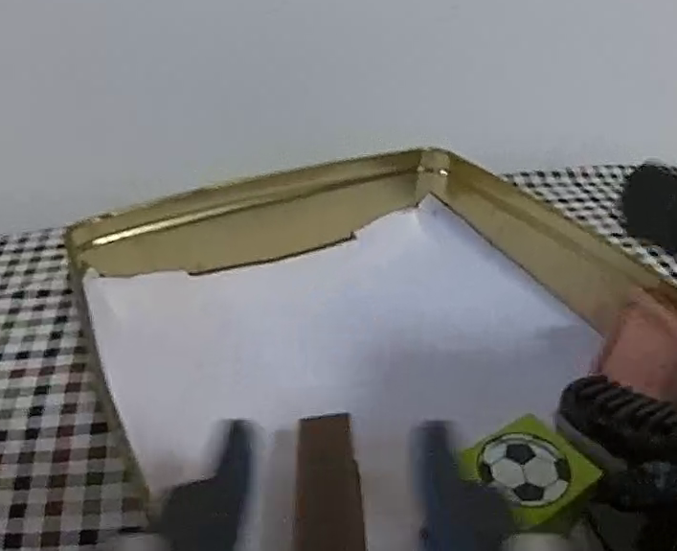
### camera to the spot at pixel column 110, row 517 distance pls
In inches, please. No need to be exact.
Maybe 6 inches.

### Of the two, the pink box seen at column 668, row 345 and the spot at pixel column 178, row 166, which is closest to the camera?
The pink box seen at column 668, row 345 is nearer the lens.

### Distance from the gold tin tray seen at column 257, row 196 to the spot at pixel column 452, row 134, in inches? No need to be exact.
My estimate is 6 inches.

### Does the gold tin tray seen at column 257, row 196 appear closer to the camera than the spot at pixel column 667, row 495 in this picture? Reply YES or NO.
NO

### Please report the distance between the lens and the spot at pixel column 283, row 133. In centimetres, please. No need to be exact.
Looks like 33 centimetres.

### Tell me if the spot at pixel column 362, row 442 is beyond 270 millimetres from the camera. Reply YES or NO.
NO

